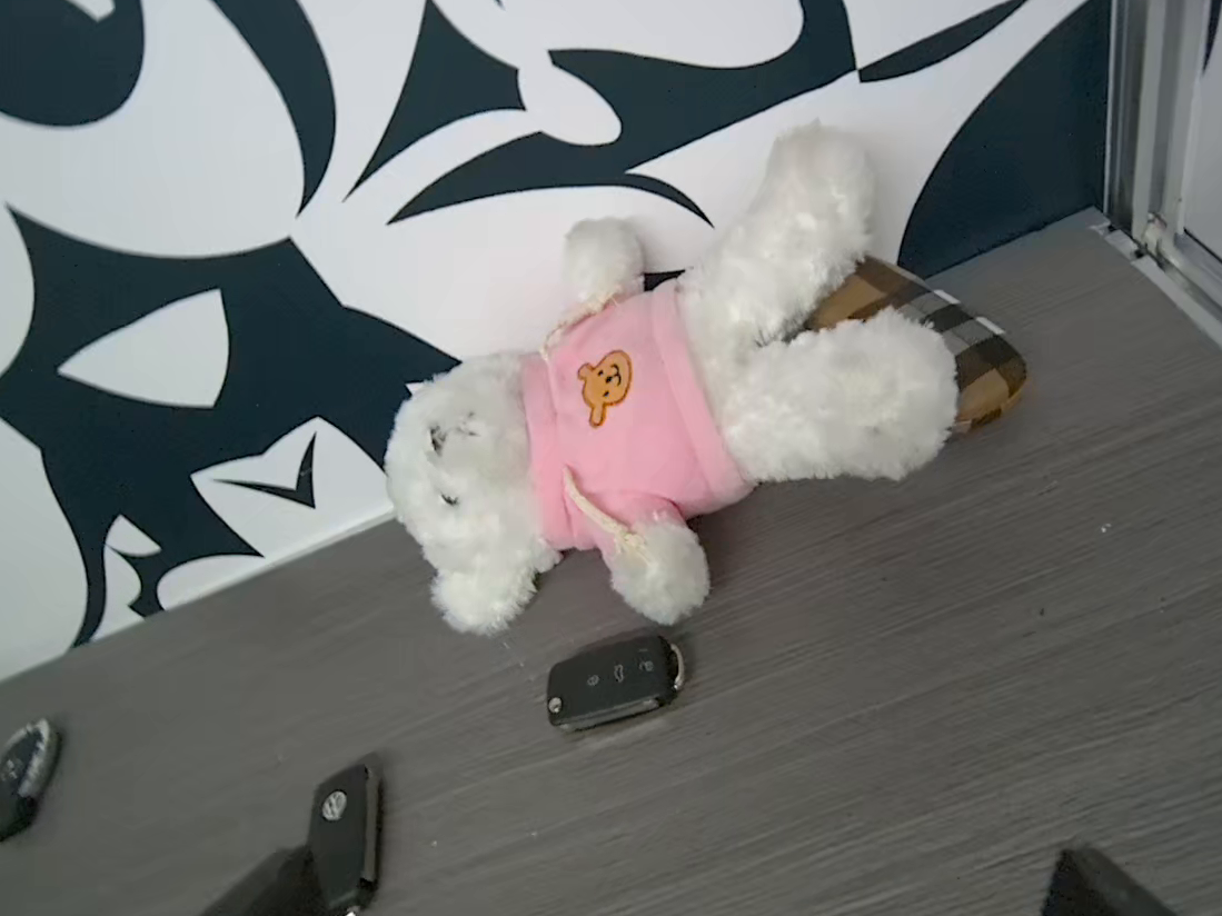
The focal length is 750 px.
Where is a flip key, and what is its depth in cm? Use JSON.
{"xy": [617, 679], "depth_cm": 37.0}
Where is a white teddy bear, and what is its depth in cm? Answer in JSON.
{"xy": [653, 432], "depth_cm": 38.1}
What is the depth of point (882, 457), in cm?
33.7
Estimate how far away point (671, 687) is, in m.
0.361
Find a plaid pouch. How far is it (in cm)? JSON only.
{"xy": [993, 374], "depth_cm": 38.8}
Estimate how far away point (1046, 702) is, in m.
0.308
